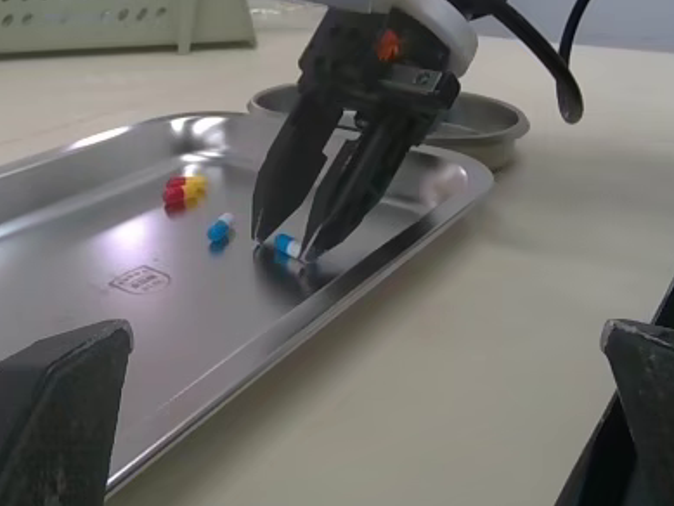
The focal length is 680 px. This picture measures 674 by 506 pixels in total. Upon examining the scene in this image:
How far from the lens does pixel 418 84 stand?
0.26 meters

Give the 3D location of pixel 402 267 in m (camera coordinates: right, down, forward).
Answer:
(0.028, 0.006, 0.284)

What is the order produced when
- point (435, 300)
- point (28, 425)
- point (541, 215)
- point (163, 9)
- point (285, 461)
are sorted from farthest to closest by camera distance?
1. point (163, 9)
2. point (541, 215)
3. point (435, 300)
4. point (285, 461)
5. point (28, 425)

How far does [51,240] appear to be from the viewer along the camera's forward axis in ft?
1.02

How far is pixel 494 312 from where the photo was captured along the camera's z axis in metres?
0.26

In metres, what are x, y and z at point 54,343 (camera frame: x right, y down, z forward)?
(-0.035, 0.011, 0.083)

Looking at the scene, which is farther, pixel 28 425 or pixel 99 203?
pixel 99 203

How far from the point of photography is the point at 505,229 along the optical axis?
1.051 feet

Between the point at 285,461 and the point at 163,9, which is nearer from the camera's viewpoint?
the point at 285,461

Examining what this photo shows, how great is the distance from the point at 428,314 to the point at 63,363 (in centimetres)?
19.0

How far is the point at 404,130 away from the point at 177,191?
13.1 centimetres

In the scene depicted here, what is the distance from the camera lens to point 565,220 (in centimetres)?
33.1

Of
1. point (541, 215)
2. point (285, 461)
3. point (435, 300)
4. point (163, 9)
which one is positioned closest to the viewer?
point (285, 461)

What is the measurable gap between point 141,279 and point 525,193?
202 mm

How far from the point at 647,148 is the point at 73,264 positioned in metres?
0.34

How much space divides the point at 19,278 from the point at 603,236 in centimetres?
25.8

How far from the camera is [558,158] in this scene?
41.0 centimetres

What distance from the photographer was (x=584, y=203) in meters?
0.35

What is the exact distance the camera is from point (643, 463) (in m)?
0.09

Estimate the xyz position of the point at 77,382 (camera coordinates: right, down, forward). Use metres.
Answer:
(-0.030, 0.015, 0.079)

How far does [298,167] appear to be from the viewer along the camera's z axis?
0.30 meters

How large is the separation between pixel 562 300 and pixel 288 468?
136 millimetres

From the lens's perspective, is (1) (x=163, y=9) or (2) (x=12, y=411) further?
(1) (x=163, y=9)
